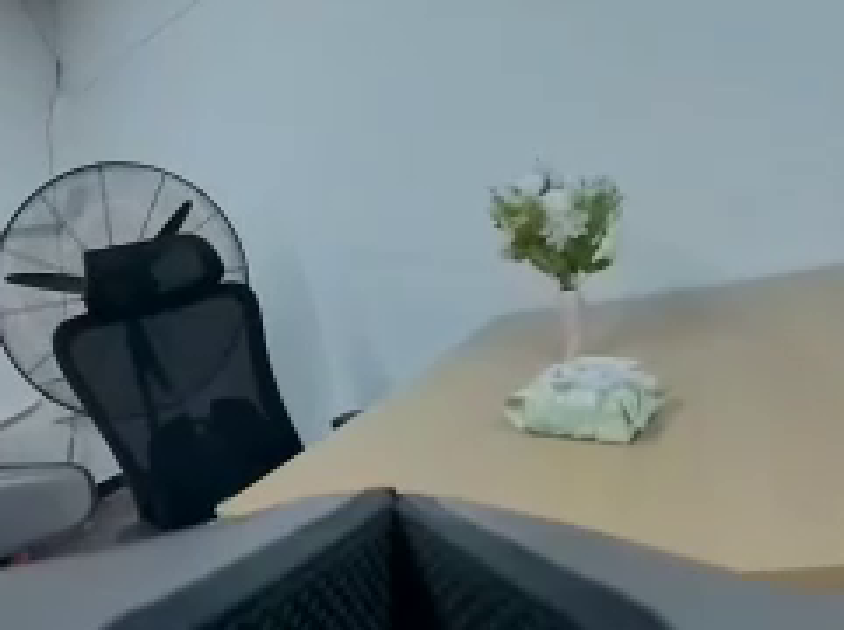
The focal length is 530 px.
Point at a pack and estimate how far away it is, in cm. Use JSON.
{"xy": [579, 397], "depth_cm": 58.0}
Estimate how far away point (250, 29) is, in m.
1.780
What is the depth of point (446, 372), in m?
0.990
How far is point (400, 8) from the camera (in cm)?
148.3
